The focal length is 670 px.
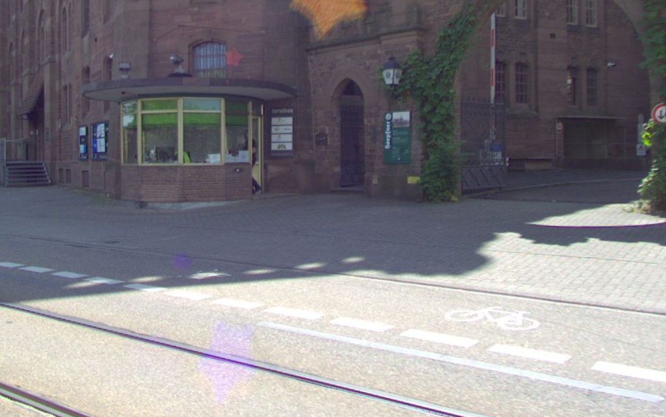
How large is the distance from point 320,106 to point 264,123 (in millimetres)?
1654

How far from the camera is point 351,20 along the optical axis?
59.4ft

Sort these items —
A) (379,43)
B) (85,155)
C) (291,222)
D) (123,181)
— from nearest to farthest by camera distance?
(291,222), (379,43), (123,181), (85,155)

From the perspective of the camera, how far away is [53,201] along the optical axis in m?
21.5

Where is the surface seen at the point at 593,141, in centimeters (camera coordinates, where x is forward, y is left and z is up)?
(2861, -998, 262)

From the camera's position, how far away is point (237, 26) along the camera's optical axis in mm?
19368

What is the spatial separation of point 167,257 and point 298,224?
402 centimetres

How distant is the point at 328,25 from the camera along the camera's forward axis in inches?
730

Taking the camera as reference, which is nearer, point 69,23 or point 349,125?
point 349,125

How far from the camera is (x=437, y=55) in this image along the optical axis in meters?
16.5

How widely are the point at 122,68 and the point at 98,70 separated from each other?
347 cm

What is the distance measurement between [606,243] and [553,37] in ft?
55.4

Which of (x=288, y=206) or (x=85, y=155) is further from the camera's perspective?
(x=85, y=155)

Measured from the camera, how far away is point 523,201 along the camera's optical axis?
1585 centimetres

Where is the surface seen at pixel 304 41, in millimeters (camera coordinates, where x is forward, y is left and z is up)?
(19026, 794, 4624)

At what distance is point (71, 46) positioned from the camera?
25.7 meters

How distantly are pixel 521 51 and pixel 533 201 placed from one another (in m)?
11.1

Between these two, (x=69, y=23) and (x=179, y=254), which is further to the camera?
(x=69, y=23)

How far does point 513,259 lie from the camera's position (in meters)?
9.87

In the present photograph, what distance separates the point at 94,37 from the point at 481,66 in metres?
14.1

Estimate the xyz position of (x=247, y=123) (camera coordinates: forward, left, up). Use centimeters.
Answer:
(1766, 224, 219)

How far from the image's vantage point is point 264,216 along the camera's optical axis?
14933mm

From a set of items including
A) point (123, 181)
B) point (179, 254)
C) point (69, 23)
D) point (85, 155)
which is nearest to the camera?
point (179, 254)
